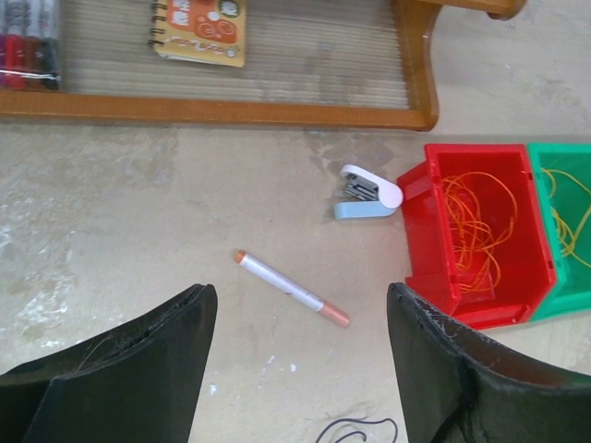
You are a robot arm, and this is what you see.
The estimated depth of point (114, 43) from the camera is 14.9 inches.
The estimated depth of point (355, 267) from the camera is 15.6 inches.
The estimated depth of point (130, 21) from the camera is 15.2 inches.
The estimated depth of point (241, 322) from the camera is 14.1 inches.
